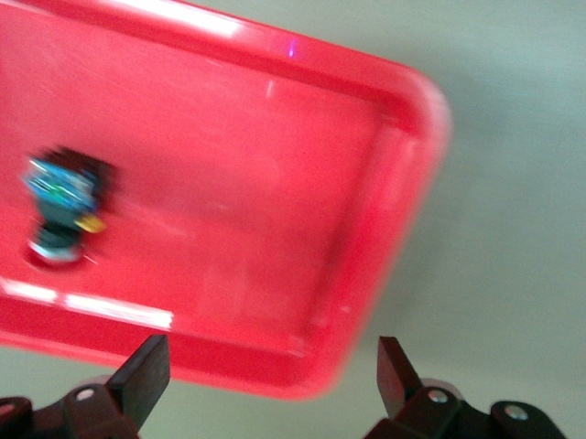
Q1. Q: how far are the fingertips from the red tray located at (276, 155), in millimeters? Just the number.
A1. 121

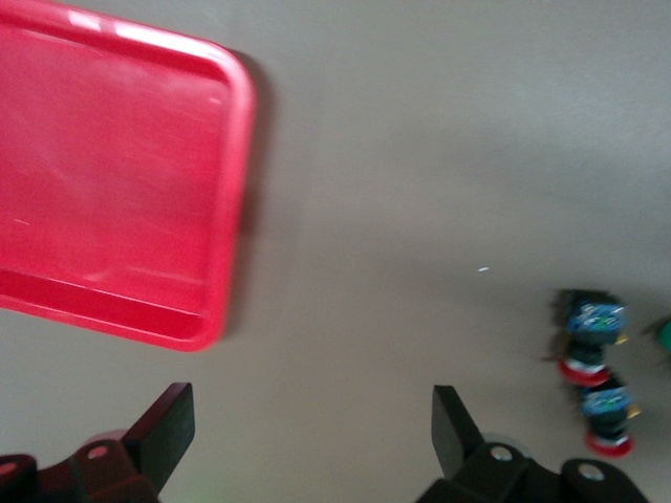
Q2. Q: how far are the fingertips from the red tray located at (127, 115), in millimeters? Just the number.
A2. 289

